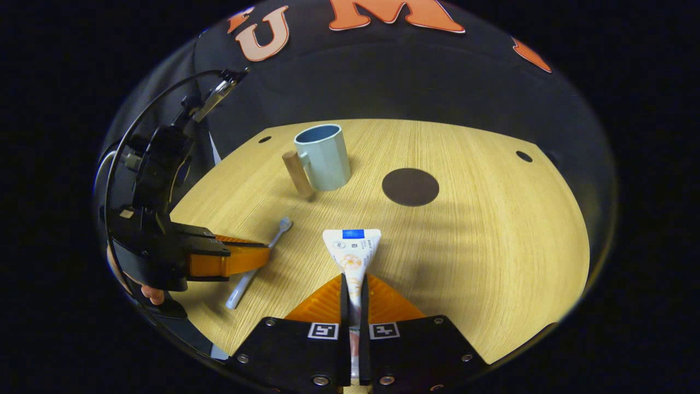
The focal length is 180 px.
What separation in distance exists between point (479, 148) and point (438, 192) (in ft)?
0.709

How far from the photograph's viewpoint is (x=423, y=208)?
223 millimetres

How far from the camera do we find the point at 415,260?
0.575 ft

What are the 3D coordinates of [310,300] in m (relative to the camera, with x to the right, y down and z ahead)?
(-0.027, 0.072, 0.095)

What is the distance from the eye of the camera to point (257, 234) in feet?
0.800

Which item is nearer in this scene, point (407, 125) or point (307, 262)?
point (307, 262)

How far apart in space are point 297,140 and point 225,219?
0.229 meters

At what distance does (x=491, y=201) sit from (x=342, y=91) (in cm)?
51.7

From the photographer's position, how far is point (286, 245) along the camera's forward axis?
0.723 ft

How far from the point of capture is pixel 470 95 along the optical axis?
0.290 m

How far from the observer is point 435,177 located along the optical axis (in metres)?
0.263

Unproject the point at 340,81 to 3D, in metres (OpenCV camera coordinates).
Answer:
(-0.035, -0.414, 0.407)

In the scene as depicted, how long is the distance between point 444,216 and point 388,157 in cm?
17.5

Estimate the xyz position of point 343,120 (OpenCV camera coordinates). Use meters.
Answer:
(-0.028, -0.313, 0.533)

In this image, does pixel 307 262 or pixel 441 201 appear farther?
pixel 441 201

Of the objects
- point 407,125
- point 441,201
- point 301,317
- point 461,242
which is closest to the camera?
point 301,317

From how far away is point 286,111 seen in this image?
22.77 inches

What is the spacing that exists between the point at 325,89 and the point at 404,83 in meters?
0.255

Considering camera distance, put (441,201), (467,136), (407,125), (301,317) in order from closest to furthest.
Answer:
(301,317), (441,201), (467,136), (407,125)

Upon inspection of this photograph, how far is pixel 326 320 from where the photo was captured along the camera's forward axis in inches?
2.92

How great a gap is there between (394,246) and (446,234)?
6.8cm

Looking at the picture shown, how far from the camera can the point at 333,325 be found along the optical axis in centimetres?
6.5
